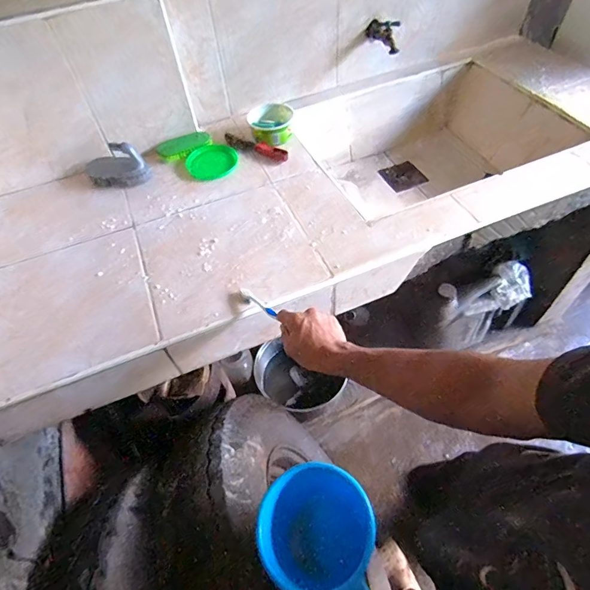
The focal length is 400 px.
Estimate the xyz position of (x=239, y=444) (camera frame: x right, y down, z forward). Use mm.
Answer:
(-106, 285, 766)

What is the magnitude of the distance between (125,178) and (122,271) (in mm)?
287

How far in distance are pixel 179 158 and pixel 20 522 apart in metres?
0.796

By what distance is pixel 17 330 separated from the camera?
69.6 centimetres

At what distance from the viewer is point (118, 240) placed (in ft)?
2.666

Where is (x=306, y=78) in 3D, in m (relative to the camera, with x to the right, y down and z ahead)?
(0.031, -0.606, 1.121)

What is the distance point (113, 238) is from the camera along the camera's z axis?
81.8 cm

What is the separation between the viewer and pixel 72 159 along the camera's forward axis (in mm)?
939

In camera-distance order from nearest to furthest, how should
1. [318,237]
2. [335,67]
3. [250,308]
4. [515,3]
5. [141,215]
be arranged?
1. [250,308]
2. [318,237]
3. [141,215]
4. [335,67]
5. [515,3]

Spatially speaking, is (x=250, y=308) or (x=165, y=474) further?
(x=165, y=474)

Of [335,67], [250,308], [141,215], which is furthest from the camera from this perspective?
[335,67]

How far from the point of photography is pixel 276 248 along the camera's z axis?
29.41 inches

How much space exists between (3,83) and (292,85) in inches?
26.59

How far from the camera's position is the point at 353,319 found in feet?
4.453

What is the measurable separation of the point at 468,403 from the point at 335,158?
37.02 inches

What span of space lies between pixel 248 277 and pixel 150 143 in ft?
1.660

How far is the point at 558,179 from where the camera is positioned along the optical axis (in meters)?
0.868

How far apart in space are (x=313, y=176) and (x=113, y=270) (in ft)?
1.513

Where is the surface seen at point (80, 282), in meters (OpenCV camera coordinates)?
(-0.402, -0.023, 0.751)

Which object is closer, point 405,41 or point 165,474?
point 165,474

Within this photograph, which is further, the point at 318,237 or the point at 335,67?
the point at 335,67

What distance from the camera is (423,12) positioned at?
1123mm

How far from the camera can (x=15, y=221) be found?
0.887 meters
